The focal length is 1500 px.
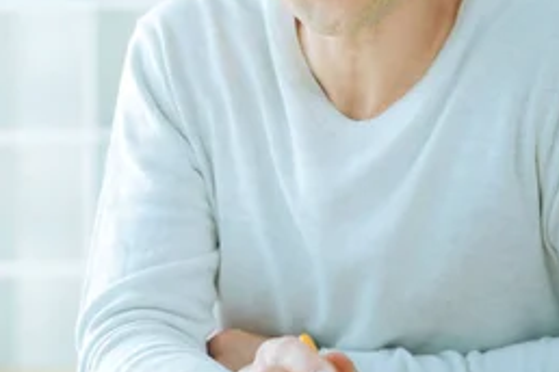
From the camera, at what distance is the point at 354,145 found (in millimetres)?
1476

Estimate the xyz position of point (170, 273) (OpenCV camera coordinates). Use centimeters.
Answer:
(-10, 8, 140)

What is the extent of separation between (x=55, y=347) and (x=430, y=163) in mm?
3443

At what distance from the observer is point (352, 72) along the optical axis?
4.96 ft

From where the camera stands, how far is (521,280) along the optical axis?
1.45m

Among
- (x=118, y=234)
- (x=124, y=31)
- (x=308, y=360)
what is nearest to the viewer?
(x=308, y=360)

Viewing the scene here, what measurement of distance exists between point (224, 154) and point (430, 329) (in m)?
0.27

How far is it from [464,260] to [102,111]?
10.4ft

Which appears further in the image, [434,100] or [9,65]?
[9,65]

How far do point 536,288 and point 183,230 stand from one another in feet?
1.12

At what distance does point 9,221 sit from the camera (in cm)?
465

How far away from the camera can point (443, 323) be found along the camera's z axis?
145 cm

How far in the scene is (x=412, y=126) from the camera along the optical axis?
4.77ft

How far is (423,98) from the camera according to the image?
1457 millimetres

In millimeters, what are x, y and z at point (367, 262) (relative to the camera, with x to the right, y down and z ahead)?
(83, 73, 1441)

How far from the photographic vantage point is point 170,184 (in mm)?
1460

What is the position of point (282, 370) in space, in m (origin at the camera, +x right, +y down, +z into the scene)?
(0.00, 0.12, 0.99)

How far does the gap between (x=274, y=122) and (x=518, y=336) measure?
32 cm

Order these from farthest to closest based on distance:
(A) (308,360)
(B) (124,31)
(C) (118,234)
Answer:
1. (B) (124,31)
2. (C) (118,234)
3. (A) (308,360)

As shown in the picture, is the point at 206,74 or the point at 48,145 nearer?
the point at 206,74

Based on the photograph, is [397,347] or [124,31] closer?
[397,347]

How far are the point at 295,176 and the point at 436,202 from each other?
14 cm

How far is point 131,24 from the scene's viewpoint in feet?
14.8
